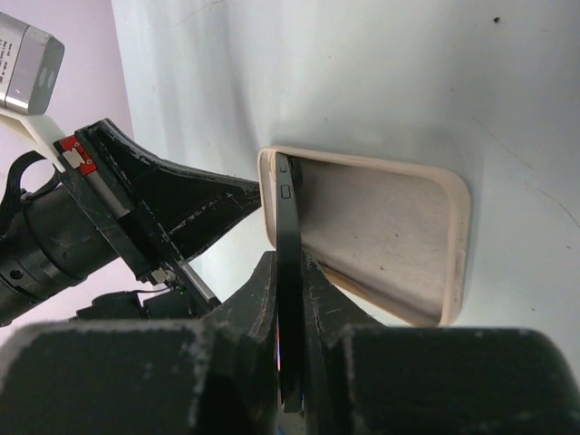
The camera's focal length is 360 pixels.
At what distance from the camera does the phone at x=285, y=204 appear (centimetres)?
About 14.5 centimetres
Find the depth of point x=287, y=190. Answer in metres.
About 0.154 metres
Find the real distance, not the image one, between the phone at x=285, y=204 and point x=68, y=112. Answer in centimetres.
About 61.2 centimetres
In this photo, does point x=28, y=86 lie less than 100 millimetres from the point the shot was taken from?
No
